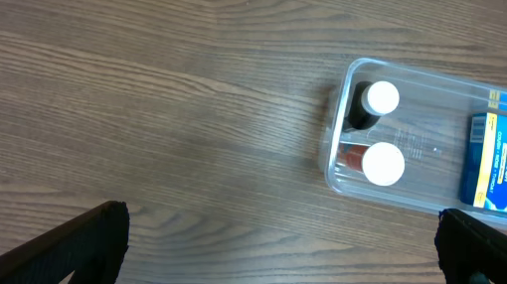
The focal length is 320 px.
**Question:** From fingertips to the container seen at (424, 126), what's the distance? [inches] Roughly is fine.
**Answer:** 14 in

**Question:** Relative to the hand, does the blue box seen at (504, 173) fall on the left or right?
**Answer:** right

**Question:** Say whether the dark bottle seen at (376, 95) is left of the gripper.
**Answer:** nope

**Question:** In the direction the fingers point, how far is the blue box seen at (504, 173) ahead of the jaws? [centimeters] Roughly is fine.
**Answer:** 23 cm

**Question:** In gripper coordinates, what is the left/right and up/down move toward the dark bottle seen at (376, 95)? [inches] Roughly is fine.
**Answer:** 3 in to the right, 2 in down

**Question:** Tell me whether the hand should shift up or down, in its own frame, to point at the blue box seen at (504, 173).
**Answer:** down

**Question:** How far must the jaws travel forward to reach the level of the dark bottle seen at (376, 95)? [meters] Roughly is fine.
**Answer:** 0.19 m

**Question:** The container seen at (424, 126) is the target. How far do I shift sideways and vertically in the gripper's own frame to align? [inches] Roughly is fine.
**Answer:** 7 in to the right, 5 in down

